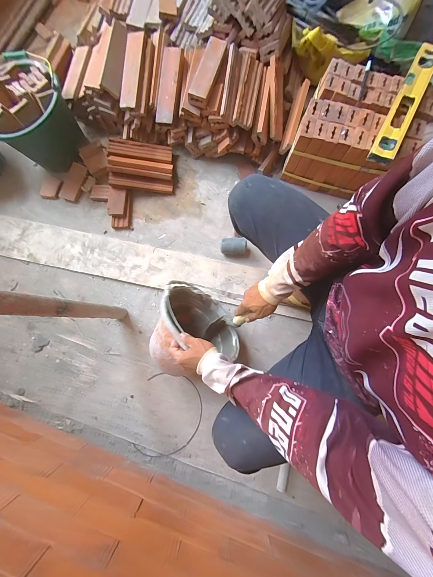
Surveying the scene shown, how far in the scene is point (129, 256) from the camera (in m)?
0.829

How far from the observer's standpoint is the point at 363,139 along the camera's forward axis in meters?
0.643

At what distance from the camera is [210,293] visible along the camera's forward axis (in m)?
0.797

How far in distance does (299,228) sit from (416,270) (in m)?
0.305

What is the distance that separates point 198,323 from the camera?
73.7cm

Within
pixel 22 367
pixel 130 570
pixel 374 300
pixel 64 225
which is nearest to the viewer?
pixel 374 300

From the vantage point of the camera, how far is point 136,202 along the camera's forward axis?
895 mm

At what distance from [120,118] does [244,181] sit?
663 mm

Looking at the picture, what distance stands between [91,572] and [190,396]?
1.302ft

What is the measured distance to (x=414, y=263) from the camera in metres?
0.236

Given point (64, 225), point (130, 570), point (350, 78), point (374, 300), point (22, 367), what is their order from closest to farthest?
point (374, 300)
point (130, 570)
point (350, 78)
point (22, 367)
point (64, 225)

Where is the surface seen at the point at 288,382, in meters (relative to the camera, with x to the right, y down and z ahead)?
(0.131, 0.171, 0.412)

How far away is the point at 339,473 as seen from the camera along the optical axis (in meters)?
0.282

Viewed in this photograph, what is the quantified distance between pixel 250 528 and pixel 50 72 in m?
1.497

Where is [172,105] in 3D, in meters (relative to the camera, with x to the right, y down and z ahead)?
(-0.151, -0.631, 0.776)

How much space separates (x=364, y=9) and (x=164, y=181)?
1045 mm

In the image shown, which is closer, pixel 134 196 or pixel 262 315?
pixel 262 315

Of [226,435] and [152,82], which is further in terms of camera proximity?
[152,82]

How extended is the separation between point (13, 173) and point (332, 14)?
4.857ft

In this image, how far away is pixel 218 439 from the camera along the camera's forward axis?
1.550 feet

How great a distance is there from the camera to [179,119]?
786 mm

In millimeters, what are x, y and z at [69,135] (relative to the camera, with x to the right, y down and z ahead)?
(-542, -564, 833)

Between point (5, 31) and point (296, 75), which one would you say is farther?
point (5, 31)
